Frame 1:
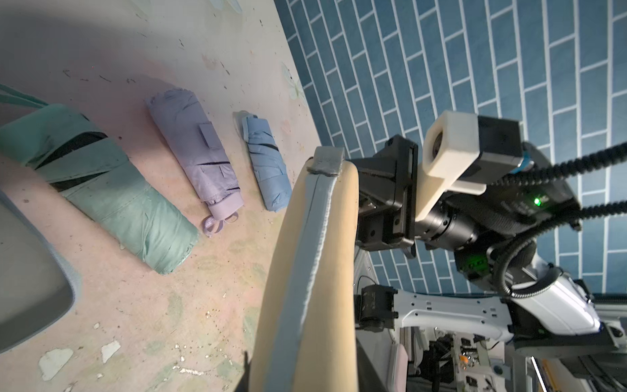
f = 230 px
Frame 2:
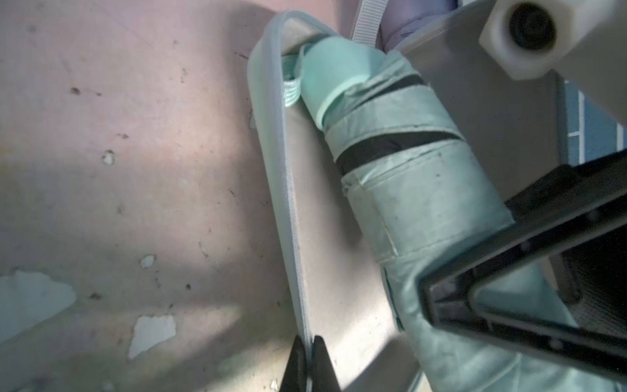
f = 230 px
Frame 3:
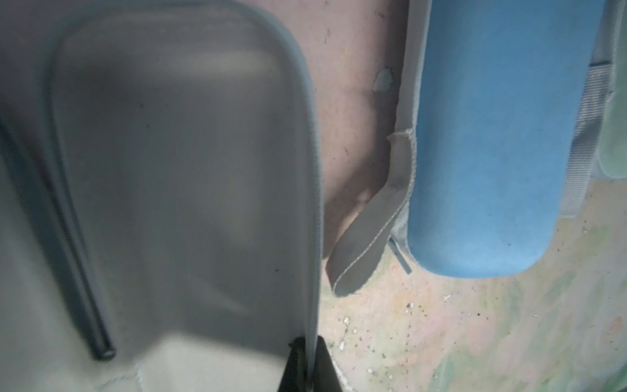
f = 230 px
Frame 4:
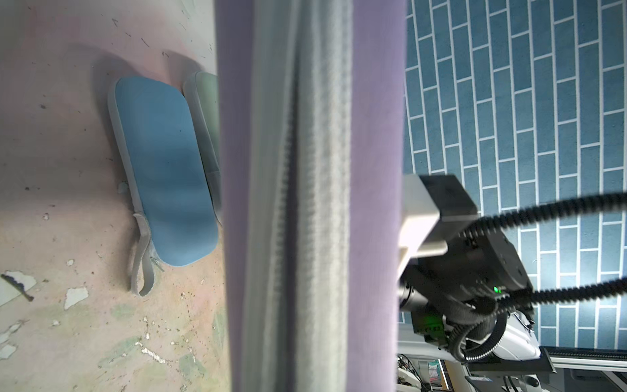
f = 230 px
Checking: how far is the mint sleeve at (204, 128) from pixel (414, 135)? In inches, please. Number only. 23.4
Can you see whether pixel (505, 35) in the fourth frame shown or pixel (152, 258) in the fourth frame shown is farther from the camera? pixel (505, 35) in the fourth frame shown
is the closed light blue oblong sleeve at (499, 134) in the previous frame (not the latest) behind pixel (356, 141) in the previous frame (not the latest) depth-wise no
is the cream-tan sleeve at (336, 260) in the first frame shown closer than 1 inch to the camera no
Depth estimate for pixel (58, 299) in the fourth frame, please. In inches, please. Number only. 6.3
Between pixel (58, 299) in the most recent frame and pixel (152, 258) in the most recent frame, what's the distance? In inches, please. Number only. 2.7
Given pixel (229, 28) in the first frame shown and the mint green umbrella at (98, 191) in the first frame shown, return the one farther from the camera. pixel (229, 28) in the first frame shown
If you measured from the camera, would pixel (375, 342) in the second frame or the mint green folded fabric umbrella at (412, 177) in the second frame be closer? mint green folded fabric umbrella at (412, 177) in the second frame
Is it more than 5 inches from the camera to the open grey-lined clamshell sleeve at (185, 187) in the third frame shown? no
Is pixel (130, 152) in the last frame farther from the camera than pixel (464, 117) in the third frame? yes
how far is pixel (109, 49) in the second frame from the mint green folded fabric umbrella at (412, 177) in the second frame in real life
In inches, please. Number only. 4.2
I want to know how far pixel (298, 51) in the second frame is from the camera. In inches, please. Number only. 3.7
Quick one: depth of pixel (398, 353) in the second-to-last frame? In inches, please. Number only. 5.8
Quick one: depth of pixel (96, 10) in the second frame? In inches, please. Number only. 2.9
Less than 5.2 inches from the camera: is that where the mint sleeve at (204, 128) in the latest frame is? no
